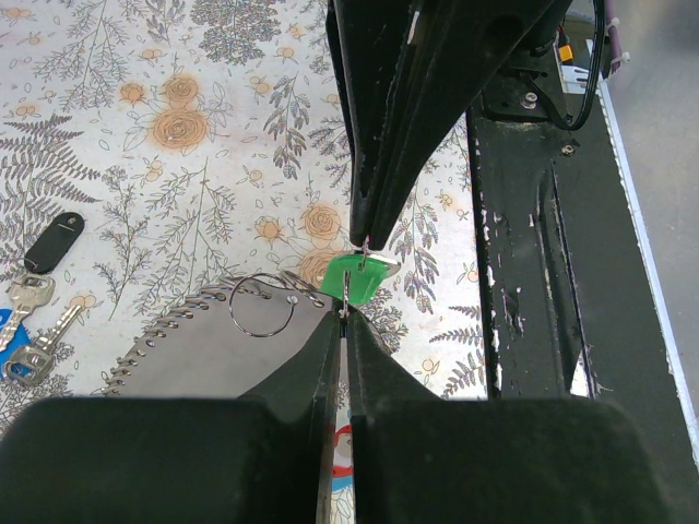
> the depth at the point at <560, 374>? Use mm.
It's about 275 mm away.
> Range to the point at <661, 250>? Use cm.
Depth: 31.6 cm.
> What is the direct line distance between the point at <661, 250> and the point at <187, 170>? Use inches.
approx 14.2 in
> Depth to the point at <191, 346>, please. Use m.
Roughly 0.173 m.
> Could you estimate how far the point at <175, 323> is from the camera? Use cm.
It's roughly 17.0 cm from the lens.
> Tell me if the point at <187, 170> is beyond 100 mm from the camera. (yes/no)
yes
